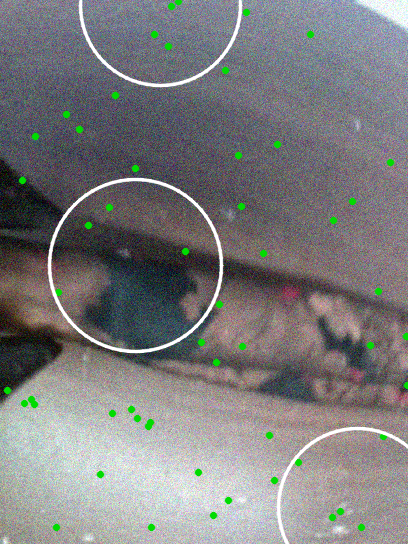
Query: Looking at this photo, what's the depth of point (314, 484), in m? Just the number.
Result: 0.100
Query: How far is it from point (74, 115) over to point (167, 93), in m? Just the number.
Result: 0.052
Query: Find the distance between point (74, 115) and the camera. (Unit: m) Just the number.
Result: 0.128
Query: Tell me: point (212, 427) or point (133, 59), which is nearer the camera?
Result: point (212, 427)
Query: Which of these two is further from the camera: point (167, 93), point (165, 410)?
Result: point (167, 93)
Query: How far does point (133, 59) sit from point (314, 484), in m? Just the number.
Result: 0.252
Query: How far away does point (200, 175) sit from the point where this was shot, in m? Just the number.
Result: 0.125
